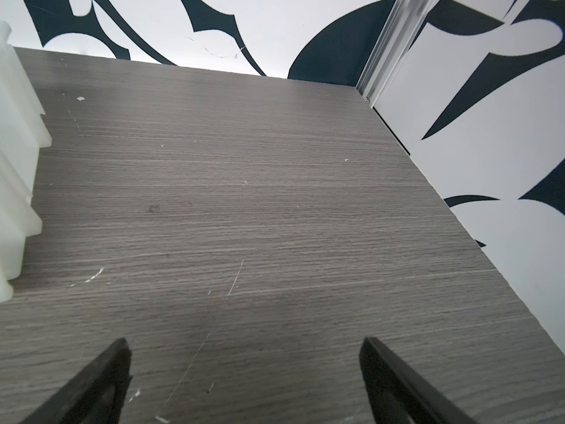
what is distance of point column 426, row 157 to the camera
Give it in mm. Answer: That's 401 millimeters.
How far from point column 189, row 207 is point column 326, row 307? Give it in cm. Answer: About 13.0 centimeters, straight-line.
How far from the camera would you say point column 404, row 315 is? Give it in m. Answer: 0.192 meters, roughly.
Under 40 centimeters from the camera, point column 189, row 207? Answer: yes
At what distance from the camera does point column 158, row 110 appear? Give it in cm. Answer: About 26.5 centimeters from the camera.
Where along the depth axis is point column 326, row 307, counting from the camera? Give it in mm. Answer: Close to 175 millimeters.
